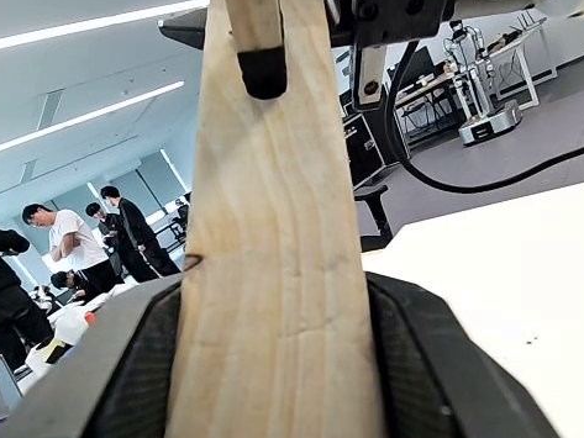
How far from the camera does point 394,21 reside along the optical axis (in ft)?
0.550

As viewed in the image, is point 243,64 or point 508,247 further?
point 508,247

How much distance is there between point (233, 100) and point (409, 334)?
0.076 metres

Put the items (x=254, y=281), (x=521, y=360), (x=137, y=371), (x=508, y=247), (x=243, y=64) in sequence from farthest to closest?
(x=508, y=247)
(x=521, y=360)
(x=243, y=64)
(x=254, y=281)
(x=137, y=371)

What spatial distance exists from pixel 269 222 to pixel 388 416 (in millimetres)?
47

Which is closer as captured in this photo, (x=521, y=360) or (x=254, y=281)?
(x=254, y=281)

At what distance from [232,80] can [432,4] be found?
10.3 centimetres

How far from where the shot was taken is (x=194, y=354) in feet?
0.241

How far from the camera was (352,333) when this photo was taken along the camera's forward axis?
0.074 metres

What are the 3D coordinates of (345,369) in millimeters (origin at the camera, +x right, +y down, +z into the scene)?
(10, 29, 71)

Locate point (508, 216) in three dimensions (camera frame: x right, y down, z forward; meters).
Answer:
(0.382, -0.002, 0.690)

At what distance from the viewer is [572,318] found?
40.7cm

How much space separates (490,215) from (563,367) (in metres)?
0.415

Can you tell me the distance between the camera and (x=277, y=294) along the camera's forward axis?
0.260ft

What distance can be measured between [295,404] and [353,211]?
0.148 feet

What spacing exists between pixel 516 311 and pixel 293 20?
1.525 feet

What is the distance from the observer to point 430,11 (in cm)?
16.6

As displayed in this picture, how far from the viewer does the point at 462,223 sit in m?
0.755

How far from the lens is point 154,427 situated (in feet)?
0.209

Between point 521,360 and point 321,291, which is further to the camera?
point 521,360

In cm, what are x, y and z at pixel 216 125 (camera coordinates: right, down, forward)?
(-2.0, -2.5, 10.1)

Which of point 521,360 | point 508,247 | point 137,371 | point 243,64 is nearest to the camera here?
point 137,371

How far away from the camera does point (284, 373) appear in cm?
7.1
